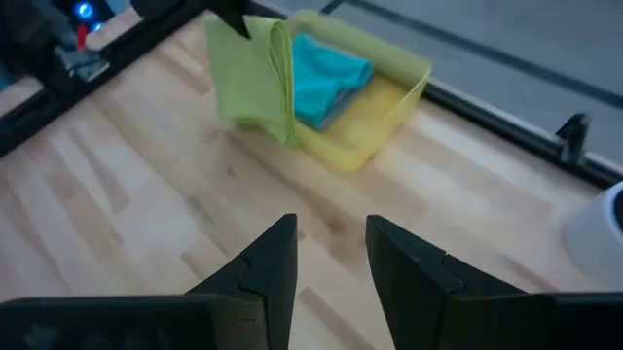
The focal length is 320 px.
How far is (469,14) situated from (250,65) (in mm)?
1864

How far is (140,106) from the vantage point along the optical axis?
0.573 meters

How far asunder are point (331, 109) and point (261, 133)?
0.383 ft

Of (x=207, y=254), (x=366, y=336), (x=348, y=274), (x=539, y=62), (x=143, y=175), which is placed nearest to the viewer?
(x=366, y=336)

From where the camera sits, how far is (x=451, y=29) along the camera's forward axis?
1751 mm

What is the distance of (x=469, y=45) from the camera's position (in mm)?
1672

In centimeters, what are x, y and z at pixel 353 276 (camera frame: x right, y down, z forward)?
(5.1, 12.2, 37.3)

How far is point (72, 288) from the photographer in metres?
0.420

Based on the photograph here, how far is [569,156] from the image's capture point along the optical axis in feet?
1.236

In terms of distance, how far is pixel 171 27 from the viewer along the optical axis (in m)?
0.663

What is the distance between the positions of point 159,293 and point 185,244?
0.218 feet

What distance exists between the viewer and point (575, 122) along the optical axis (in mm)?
392

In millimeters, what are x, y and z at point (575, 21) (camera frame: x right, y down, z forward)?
(1384, -789, 1637)

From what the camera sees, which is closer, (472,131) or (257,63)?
(257,63)

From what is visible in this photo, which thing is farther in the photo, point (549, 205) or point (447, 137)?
point (447, 137)

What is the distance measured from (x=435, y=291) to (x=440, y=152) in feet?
1.335

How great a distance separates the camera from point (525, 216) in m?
0.376

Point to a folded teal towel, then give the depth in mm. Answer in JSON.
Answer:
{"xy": [327, 72], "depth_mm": 499}
